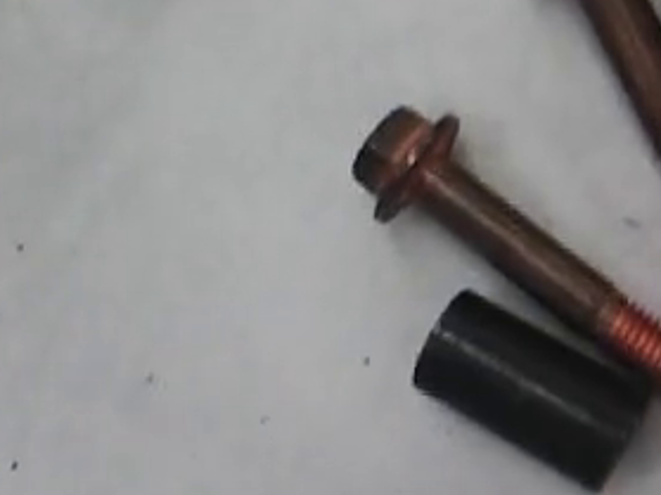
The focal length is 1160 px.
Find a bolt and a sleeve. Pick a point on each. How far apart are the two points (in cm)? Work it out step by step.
Bolt: at (553, 275), depth ≈ 17.7 cm
Sleeve: at (529, 389), depth ≈ 17.2 cm
Difference across the image ≈ 1.7 cm
Depth difference = 17.7 - 17.2 = 0.5 cm
Distance = √(difference across the image² + depth difference²) = √(1.7² + 0.5²) = 1.8 cm
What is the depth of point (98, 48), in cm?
20.5
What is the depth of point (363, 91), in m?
0.19
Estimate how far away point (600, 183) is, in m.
0.18
